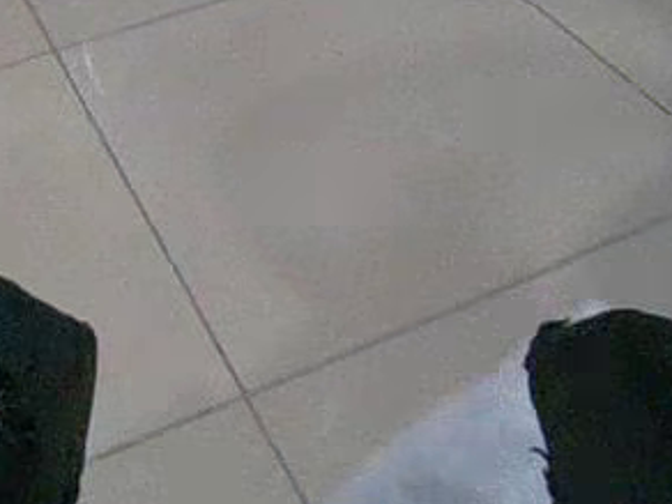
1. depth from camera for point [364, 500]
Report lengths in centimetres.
40.3
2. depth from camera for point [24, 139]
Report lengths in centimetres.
97.8
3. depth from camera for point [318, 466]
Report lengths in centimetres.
74.4
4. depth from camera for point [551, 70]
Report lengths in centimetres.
104.2
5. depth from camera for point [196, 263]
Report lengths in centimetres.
87.1
